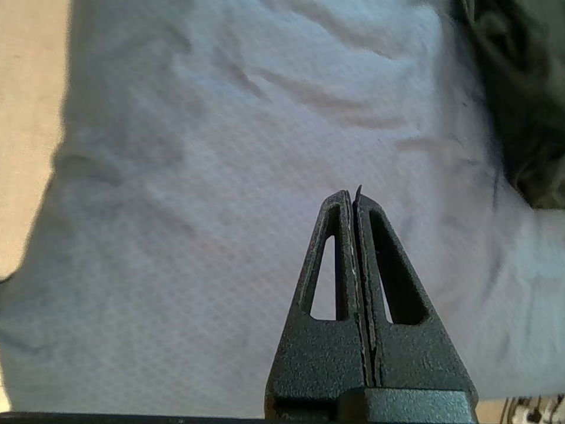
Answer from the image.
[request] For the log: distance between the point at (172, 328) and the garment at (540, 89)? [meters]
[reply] My estimate is 0.394 meters.
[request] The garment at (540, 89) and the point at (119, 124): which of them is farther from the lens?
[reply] The garment at (540, 89), it's more distant.
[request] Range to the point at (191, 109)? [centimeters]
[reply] Depth: 25.7 centimeters.
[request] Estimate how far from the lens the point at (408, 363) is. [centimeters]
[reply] 7.2 centimeters, roughly.
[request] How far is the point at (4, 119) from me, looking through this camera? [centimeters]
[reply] 78.1 centimeters, roughly.
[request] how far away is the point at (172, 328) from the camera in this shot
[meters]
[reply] About 0.263 meters from the camera.
